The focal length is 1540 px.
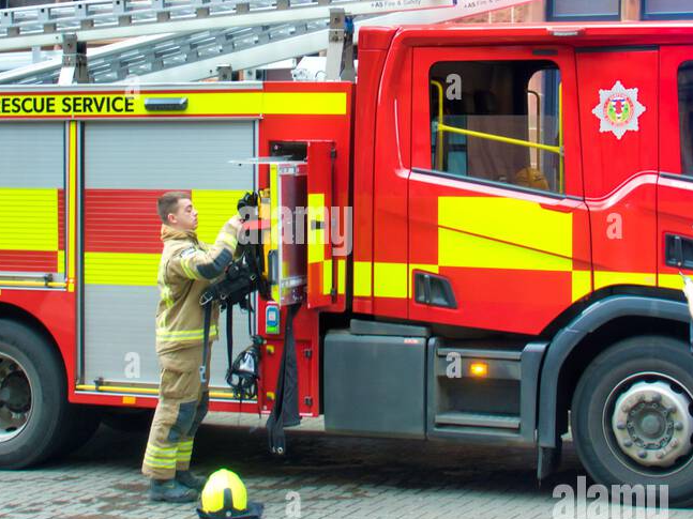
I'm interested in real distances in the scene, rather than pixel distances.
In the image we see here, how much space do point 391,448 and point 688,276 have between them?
11.2 ft

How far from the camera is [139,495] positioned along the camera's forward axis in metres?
9.48

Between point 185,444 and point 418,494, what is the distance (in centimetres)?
148

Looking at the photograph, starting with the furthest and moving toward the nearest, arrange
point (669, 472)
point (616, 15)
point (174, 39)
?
point (616, 15), point (174, 39), point (669, 472)

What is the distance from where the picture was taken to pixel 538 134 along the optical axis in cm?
907

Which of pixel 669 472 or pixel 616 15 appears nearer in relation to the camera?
pixel 669 472

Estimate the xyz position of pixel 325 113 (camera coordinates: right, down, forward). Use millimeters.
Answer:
(-133, -901, 9520)

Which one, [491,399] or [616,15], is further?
[616,15]

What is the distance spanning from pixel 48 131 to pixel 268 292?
1.94 meters

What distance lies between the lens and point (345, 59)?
9739 millimetres

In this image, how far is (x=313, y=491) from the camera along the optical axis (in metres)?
9.61

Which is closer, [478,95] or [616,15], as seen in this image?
[478,95]

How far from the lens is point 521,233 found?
903cm

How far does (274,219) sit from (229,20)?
5.12ft

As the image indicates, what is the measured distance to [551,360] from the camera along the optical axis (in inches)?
352

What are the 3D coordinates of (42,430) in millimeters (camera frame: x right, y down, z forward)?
(-2025, 1141, 10159)

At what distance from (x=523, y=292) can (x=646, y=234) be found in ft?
2.61

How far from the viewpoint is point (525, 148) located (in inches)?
358

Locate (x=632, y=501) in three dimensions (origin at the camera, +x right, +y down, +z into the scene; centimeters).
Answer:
(165, 139, 890)

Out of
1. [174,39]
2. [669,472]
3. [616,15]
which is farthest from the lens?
[616,15]

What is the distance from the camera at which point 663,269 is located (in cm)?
874

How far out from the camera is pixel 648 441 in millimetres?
8825

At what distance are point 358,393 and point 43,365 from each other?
223cm
